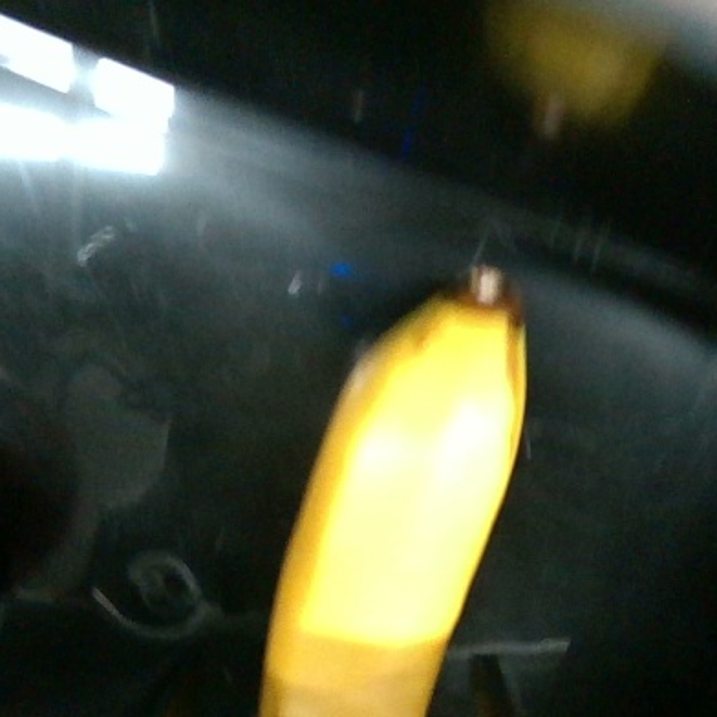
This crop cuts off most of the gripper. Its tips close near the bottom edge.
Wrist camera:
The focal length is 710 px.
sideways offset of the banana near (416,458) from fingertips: right: 1.7 cm
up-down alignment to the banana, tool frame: up: 6.4 cm
